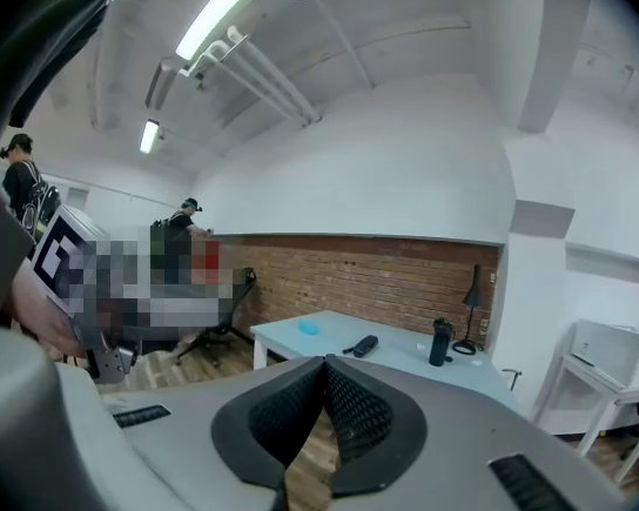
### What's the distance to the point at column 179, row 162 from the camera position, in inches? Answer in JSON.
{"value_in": 137.7}

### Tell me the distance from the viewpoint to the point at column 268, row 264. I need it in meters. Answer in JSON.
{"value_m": 2.056}

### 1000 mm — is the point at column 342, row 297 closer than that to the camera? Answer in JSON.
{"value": false}

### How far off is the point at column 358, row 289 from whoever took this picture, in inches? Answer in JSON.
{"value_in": 55.4}

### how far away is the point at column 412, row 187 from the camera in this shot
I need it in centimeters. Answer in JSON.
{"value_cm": 115.4}

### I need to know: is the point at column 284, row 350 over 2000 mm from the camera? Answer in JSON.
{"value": false}

